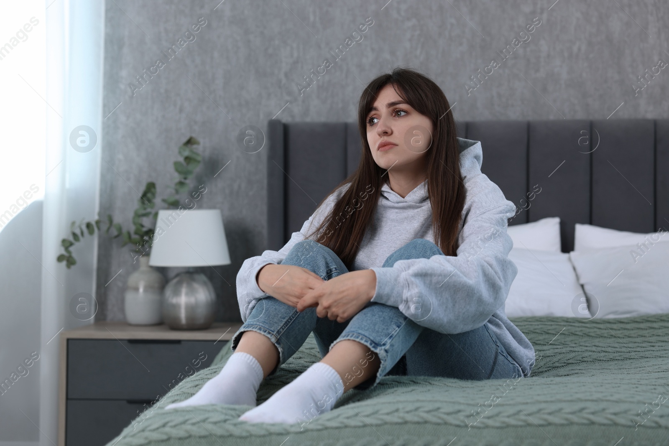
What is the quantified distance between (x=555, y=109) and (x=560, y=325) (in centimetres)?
120

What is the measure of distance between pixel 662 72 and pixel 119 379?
255cm

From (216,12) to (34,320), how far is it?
59.6 inches

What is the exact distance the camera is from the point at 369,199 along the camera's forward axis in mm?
1418

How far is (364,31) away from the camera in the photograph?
8.27 ft

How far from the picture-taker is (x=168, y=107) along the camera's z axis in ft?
8.51

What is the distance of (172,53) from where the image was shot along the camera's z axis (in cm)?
259

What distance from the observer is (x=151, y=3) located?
259 centimetres

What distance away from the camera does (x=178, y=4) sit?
8.48 ft

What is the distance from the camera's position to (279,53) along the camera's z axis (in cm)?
255

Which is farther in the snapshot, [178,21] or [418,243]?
[178,21]

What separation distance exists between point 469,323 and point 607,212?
152 centimetres

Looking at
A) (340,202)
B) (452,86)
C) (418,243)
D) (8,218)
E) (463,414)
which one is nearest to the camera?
(463,414)

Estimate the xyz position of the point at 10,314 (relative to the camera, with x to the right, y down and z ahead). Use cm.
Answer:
(-118, 33, 207)

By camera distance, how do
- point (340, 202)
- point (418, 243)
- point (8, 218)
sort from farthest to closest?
point (8, 218), point (340, 202), point (418, 243)

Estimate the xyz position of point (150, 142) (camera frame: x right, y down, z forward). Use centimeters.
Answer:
(-84, -37, 260)

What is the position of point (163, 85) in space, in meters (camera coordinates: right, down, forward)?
(-0.78, -0.63, 2.59)

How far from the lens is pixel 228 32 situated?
2572 millimetres

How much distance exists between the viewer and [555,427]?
757mm

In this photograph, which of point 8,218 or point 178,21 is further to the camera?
point 178,21

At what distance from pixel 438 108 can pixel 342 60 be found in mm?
1237

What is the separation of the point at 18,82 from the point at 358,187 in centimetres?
146

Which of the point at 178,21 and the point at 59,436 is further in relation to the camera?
the point at 178,21
